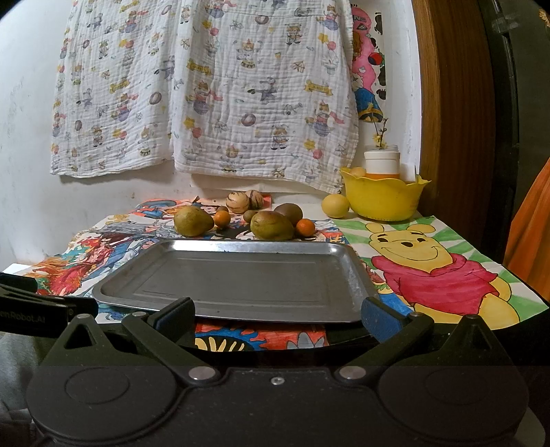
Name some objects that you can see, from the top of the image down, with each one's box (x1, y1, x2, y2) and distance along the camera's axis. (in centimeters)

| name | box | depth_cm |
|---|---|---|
| white patterned curtain | [51, 0, 358, 192] | 56.0 |
| yellow round fruit | [349, 167, 367, 177] | 57.3 |
| yellow plastic basket | [340, 168, 430, 221] | 48.5 |
| yellow round fruit | [321, 194, 350, 219] | 54.8 |
| green mango | [174, 205, 214, 237] | 42.6 |
| small orange fruit | [213, 210, 231, 229] | 48.4 |
| green mango | [250, 211, 294, 241] | 40.2 |
| small orange fruit | [296, 219, 316, 237] | 44.6 |
| metal tray | [92, 239, 376, 323] | 30.0 |

